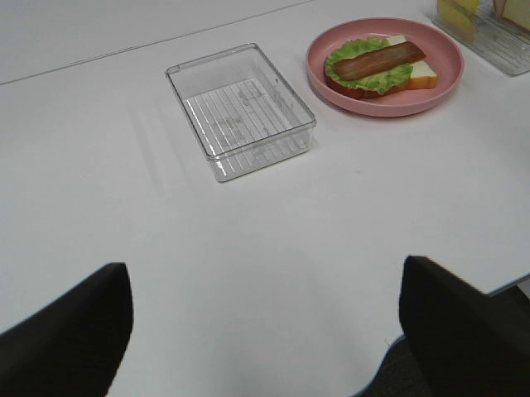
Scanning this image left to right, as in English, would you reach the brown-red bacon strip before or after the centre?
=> after
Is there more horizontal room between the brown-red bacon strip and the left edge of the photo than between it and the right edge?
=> yes
